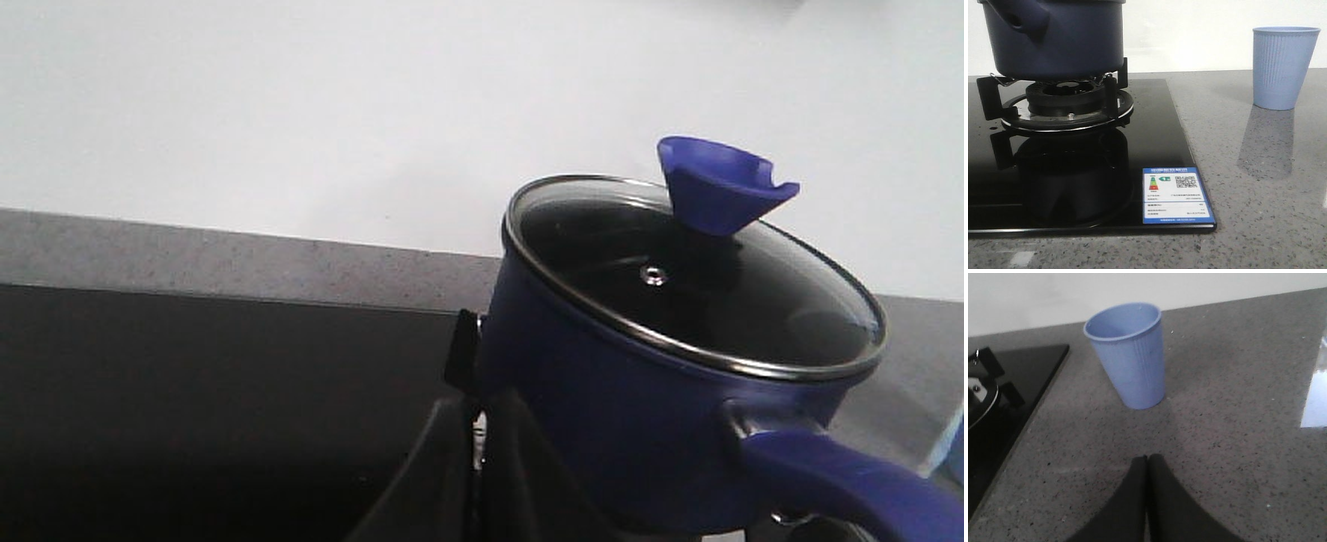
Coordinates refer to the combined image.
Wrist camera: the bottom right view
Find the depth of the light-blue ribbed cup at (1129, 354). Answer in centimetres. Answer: Roughly 27 centimetres from the viewpoint.
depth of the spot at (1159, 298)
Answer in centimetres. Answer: Looks like 52 centimetres.
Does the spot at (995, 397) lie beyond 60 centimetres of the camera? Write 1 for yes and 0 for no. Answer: 0
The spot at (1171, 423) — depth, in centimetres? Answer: 31 centimetres from the camera.
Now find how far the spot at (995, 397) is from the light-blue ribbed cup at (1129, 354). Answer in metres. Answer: About 0.23 metres apart.
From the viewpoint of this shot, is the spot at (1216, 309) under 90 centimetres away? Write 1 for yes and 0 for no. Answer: 1
